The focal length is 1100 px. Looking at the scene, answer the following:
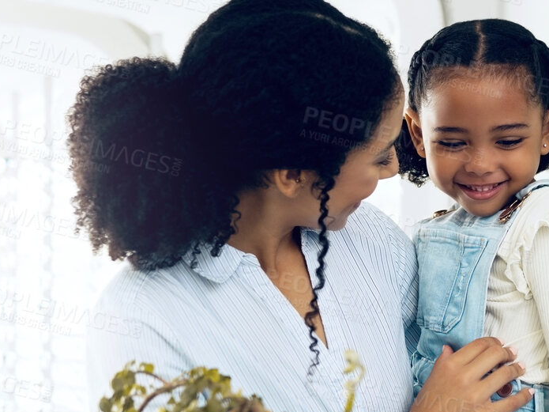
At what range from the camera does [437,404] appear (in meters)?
1.35

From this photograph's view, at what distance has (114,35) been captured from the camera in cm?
307

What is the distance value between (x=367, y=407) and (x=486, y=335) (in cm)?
21

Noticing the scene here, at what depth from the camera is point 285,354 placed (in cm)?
137

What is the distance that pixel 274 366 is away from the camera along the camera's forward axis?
4.45 feet

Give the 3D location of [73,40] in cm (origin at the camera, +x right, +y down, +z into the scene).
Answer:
(-53, -44, 306)

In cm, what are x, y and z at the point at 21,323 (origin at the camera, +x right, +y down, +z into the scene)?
(-81, 38, 361)

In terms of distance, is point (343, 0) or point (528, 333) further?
point (343, 0)

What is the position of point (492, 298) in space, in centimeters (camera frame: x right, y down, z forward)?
(30, 13, 149)

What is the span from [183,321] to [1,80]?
238 cm

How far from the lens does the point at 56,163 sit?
3.38 metres

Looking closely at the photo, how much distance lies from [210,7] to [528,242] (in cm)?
130

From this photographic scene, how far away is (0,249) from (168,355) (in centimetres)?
261

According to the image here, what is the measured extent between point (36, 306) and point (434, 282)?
2.27m

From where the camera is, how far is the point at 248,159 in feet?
4.61

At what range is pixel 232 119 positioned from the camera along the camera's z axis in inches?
54.6

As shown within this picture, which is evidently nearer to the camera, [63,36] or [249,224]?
[249,224]

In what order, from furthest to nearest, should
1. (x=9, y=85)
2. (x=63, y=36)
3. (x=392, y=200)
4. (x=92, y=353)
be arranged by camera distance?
1. (x=9, y=85)
2. (x=63, y=36)
3. (x=392, y=200)
4. (x=92, y=353)

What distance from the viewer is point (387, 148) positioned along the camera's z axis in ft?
4.74

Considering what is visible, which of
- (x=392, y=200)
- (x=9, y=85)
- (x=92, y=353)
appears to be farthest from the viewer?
(x=9, y=85)

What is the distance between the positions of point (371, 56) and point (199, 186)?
27cm

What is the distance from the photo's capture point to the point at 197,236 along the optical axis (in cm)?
136
